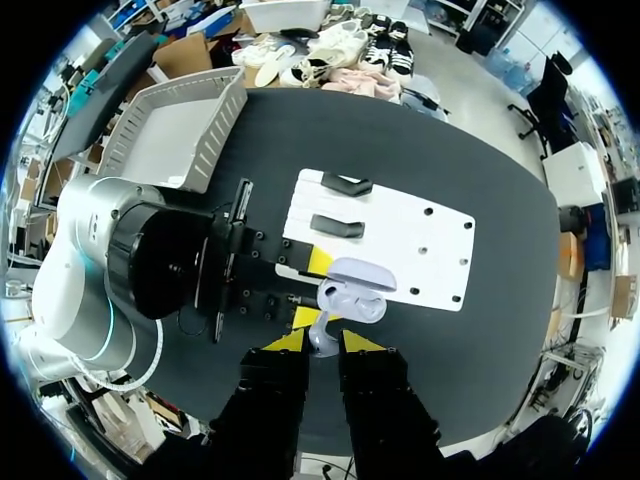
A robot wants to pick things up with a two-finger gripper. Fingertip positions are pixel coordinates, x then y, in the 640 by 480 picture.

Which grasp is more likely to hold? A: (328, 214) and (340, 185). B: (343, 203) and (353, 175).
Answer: B

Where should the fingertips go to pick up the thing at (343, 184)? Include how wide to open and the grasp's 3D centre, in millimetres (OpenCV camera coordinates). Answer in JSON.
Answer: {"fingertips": [[341, 202], [348, 176]], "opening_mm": 41, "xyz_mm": [29, -87, 286]}

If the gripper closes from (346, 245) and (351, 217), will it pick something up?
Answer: Yes

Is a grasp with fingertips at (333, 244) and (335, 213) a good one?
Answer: Yes

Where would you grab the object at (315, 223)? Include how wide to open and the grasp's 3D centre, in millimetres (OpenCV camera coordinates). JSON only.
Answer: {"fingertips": [[332, 244], [339, 214]], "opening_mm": 42, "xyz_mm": [16, -29, 282]}

